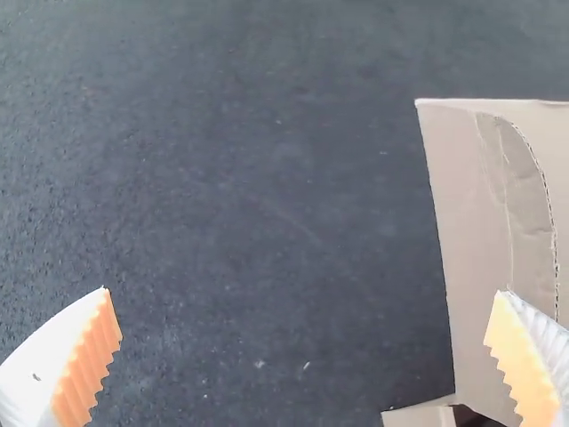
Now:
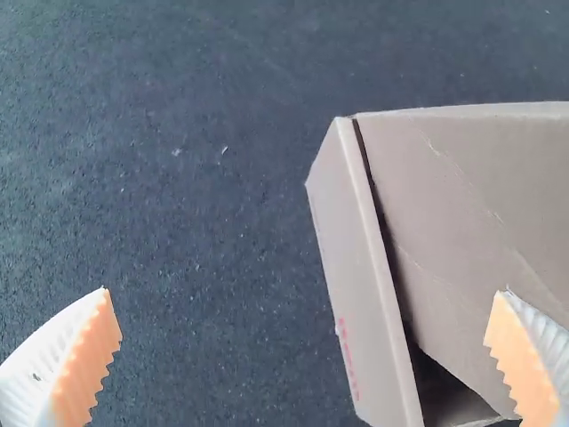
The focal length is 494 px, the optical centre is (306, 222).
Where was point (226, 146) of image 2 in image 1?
[308, 362]
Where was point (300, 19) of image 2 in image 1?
[378, 222]
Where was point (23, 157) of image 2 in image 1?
hidden
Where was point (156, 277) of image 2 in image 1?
out of view
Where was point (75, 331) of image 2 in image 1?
on the gripper
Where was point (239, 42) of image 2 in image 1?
[319, 248]
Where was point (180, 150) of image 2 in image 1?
[263, 364]
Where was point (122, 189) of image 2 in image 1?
[205, 397]
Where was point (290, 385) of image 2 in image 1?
out of view
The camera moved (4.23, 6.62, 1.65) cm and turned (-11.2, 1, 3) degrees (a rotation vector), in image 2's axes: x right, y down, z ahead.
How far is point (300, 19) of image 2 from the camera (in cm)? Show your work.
In image 1: (378, 222)
Lens distortion: too large to triangulate
Depth by eye ≈ 28.8 cm
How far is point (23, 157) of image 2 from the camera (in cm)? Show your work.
In image 1: hidden, so can't triangulate
Depth by eye ≈ 24.0 cm
